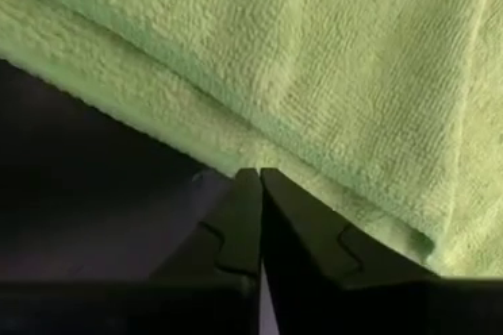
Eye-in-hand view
- Which way, and how far, should the hand shift sideways to be centered on the green fabric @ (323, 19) (cm)? Answer in a sentence.
- The side-to-side move that centers the gripper on the green fabric is 2.1 cm right.
